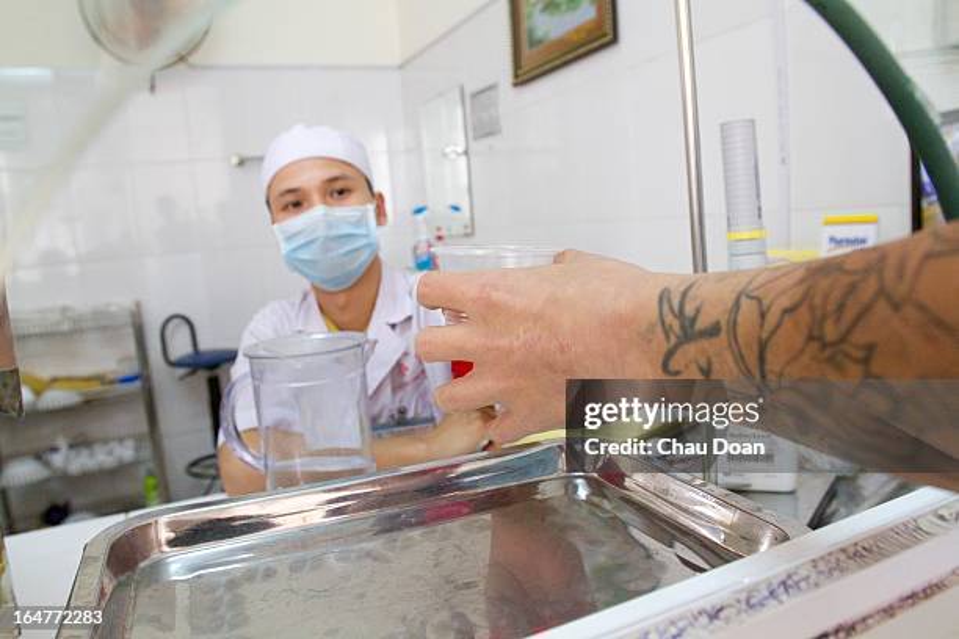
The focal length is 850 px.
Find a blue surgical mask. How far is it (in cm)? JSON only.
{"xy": [329, 245], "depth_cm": 132.8}
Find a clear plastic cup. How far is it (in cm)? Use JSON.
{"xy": [488, 262], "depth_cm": 72.6}
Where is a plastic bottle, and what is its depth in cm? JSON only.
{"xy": [422, 241], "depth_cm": 218.6}
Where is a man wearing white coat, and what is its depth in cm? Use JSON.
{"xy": [347, 298], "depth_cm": 140.8}
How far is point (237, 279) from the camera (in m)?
2.350
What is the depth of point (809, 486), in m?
0.892
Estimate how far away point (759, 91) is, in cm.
118.4
